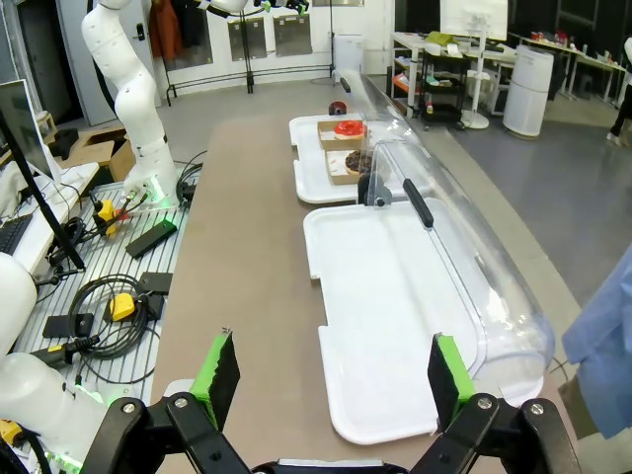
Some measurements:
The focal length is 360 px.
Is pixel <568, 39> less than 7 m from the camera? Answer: yes
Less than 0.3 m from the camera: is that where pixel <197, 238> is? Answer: no
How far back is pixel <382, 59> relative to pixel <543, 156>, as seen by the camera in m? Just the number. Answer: 1.26
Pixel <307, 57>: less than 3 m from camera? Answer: no
